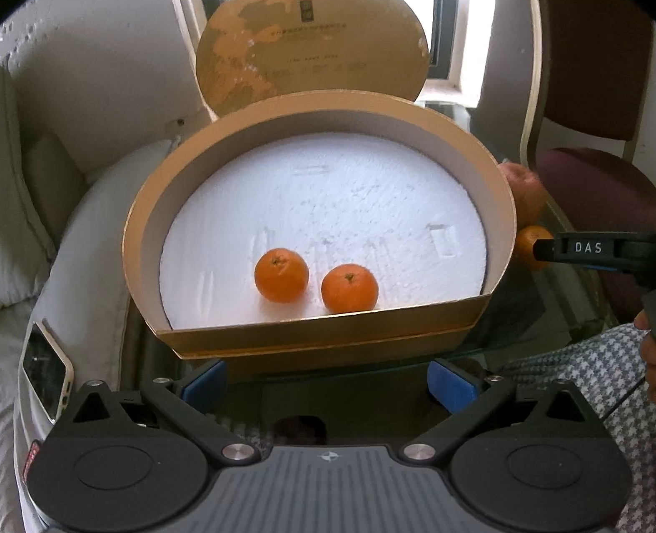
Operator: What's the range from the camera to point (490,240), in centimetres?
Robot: 27.1 centimetres.
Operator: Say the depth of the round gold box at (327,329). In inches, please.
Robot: 7.6 inches.
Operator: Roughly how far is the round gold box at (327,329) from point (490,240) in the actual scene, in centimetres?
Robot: 18.7 centimetres.
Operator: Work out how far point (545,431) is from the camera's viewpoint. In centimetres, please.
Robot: 5.4 centimetres.
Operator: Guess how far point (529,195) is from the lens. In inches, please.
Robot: 10.7 inches.
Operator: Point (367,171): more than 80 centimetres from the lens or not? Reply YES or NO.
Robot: NO.
